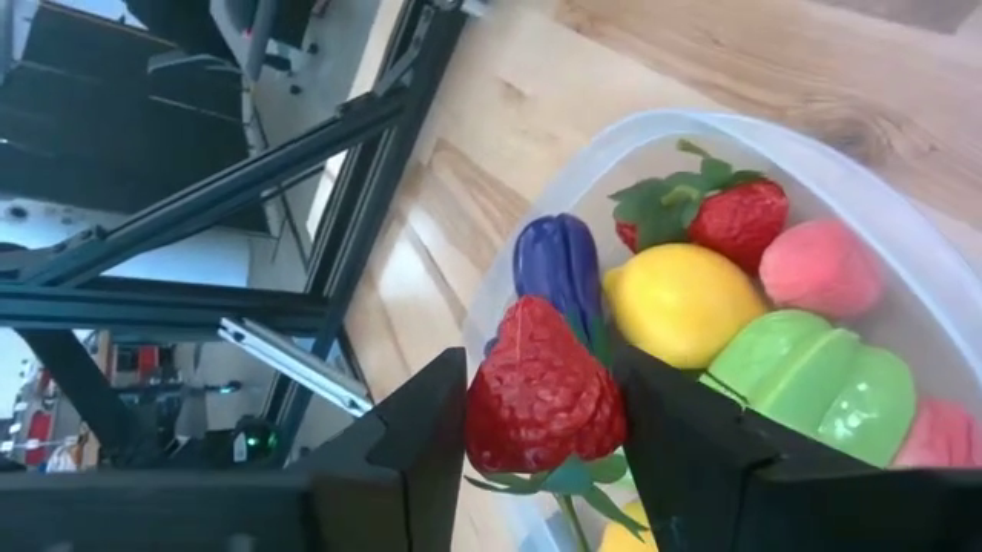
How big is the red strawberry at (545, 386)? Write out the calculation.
Physical size ≈ 3.5 cm
Opposite edges: (545, 301), (545, 469)
Size in pixels = 469 - 301 = 168 px
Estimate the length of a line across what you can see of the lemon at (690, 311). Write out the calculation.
Physical size ≈ 4.2 cm
Opposite edges: (638, 254), (723, 347)
Size in pixels = √((723 - 638)² + (347 - 254)²) = 126 px
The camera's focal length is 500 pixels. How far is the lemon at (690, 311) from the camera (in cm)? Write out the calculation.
Distance = focal length × physical size / size in pixels = 500 × 4.2 / 126 = 16.7 cm
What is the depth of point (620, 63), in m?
0.25
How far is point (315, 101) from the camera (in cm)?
306.7
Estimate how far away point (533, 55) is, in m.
0.30
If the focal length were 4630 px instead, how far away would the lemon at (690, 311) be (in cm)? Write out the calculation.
Distance = focal length × physical size / size in pixels = 4630 × 4.2 / 126 = 154.3 cm
